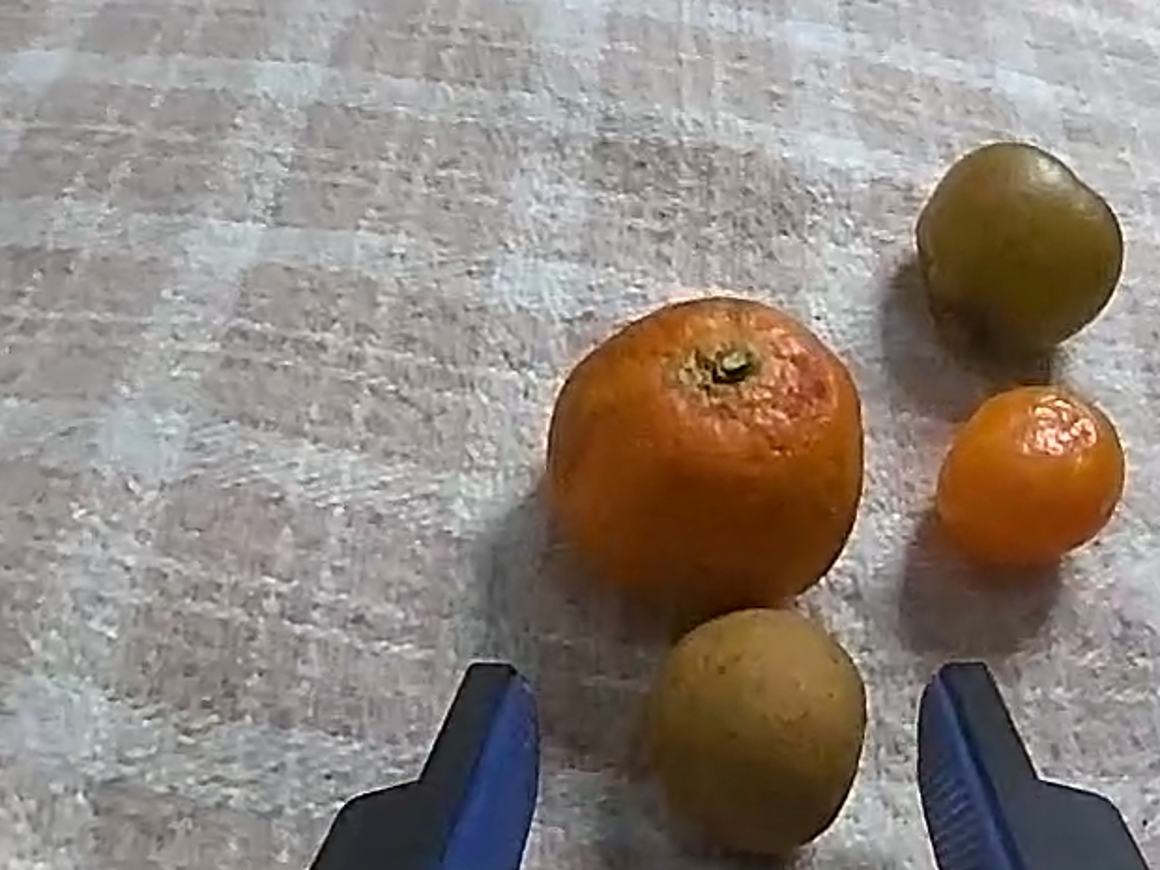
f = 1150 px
### If the image were mirrored left to right before planning, on which side, right or left, would the green fruit at (x=1016, y=242) appear?
A: right B: left
B

### Which half of the picture (right or left) would you mask so that the green fruit at (x=1016, y=242) disappears?
A: left B: right
B

### Which has less clearance from the photo's bottom edge, the green fruit at (x=1016, y=242) or the yellow-green fruit at (x=756, y=706)?
A: the yellow-green fruit B: the green fruit
A

### After mirroring the image left-to-right, would the yellow-green fruit at (x=756, y=706) sit to the left or right of the small orange fruit at (x=1037, y=468)?
A: right B: left
A

### If this photo were flipped top-to-bottom, on which side would the yellow-green fruit at (x=756, y=706) appear, right or left?
A: left B: right
B

### Scanning upward from the bottom edge of the image, which of the green fruit at (x=1016, y=242) or the small orange fruit at (x=1037, y=468) do you hit first?
A: the green fruit B: the small orange fruit
B

